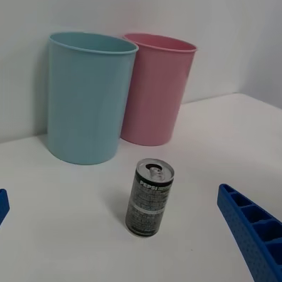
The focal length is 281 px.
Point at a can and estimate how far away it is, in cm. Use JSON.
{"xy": [152, 196], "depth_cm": 37.1}
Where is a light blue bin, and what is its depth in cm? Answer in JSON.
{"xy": [87, 96], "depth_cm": 48.4}
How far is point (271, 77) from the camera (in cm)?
119.5
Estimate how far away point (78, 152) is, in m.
0.533
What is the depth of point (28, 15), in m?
0.502
